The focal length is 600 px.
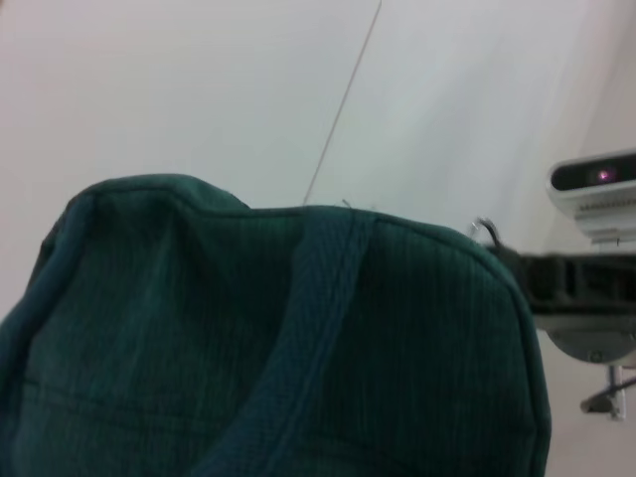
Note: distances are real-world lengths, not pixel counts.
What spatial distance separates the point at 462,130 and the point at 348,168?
0.972 ft

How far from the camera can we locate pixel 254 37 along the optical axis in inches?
21.30

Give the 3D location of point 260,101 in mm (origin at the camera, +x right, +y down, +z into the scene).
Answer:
(-48, -131, 570)

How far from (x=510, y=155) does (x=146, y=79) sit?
82.2 cm

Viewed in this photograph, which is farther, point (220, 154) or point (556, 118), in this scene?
point (556, 118)

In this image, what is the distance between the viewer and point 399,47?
726 mm

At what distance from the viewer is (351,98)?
68.0cm

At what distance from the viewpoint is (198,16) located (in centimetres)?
48.8

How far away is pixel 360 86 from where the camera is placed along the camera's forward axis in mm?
688

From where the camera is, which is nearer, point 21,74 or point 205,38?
point 21,74

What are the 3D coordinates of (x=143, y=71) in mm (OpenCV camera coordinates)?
(-128, -130, 464)

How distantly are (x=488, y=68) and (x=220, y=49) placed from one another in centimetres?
55.2

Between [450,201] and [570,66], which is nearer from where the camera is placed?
[450,201]

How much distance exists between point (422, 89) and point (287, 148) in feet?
0.879

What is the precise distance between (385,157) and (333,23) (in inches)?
8.12

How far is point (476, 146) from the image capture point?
3.249 feet

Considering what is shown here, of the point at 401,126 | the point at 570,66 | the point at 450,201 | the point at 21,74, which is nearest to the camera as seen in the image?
the point at 21,74

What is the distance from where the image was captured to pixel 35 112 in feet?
1.342

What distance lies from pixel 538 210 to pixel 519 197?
0.164m

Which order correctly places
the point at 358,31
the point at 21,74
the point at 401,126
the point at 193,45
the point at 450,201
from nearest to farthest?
the point at 21,74 < the point at 193,45 < the point at 358,31 < the point at 401,126 < the point at 450,201

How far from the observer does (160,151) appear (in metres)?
0.498

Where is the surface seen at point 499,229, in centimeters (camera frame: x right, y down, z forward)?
(36.9, -2.4, 119.8)

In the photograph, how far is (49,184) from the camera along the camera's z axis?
431 millimetres
